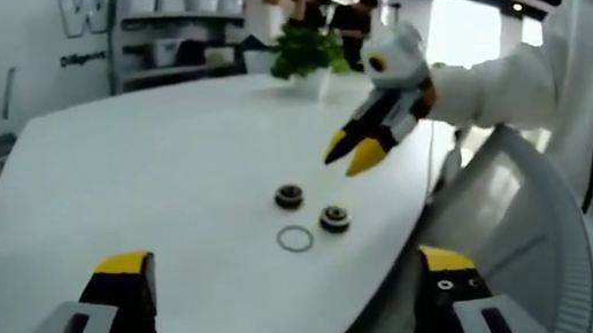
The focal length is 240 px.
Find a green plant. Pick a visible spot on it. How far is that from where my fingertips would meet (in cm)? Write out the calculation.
Where the fingertips would meet: pixel (286, 254), depth ≈ 11.6 cm
Green plant: pixel (306, 51), depth ≈ 89.2 cm
Ahead = object depth - fingertip depth = 89.2 - 11.6 = 77.6 cm
Right of the fingertips ≈ 10.1 cm
Down from the fingertips ≈ -40.1 cm
Distance = sqrt(ahead^2 + right^2 + down^2) = sqrt(77.6^2 + 10.1^2 + (-40.1)^2) = 87.9 cm
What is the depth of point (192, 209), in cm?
32.9
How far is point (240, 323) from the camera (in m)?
0.180
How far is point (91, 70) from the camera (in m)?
1.870
